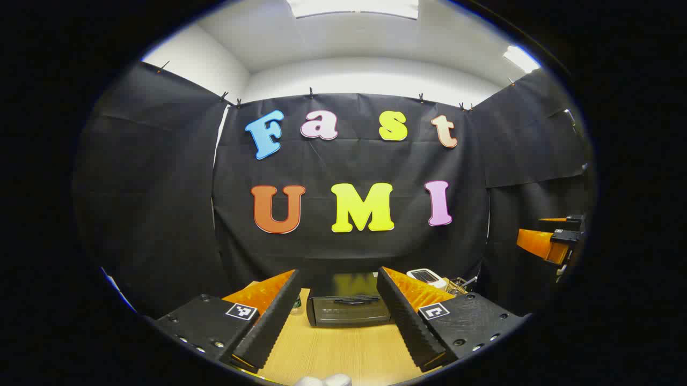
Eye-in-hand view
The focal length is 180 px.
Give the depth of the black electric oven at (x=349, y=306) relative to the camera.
0.401 m
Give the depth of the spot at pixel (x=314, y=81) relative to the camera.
0.995 m
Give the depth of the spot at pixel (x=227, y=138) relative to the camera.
0.858 m
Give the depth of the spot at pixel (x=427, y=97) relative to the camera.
0.968 m
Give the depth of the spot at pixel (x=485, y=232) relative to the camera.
0.735 m
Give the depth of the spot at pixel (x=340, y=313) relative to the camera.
0.401 m
